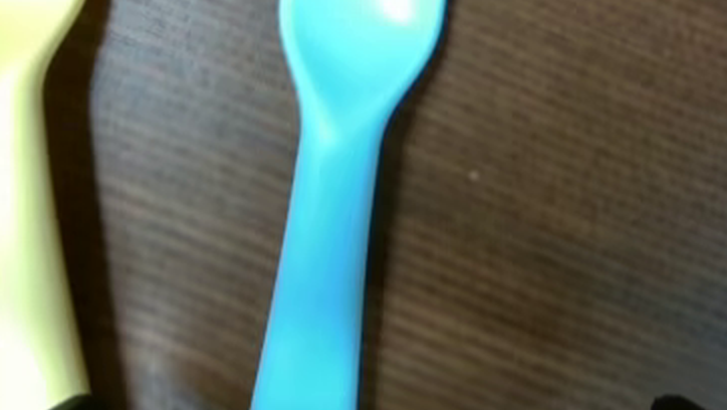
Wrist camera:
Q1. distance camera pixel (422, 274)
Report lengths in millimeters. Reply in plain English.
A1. The distance from the camera to pixel (422, 274) is 111 millimeters.

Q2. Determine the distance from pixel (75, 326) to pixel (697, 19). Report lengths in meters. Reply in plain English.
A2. The actual distance between pixel (75, 326) and pixel (697, 19) is close to 0.116 meters.

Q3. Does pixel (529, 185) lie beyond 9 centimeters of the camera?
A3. yes

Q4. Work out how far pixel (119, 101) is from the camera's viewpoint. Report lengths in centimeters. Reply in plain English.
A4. Along the camera's viewing axis, pixel (119, 101) is 11.1 centimeters out.

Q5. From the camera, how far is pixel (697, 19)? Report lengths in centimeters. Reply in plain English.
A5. Seen from the camera, pixel (697, 19) lies at a depth of 10.4 centimeters.

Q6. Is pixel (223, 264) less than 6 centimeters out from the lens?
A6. no

